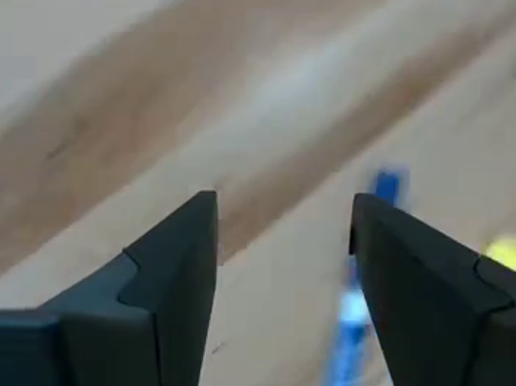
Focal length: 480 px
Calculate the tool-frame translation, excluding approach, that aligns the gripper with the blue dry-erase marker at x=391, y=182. 4.6 centimeters right, 2.7 centimeters down
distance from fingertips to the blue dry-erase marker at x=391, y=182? about 9.5 centimeters
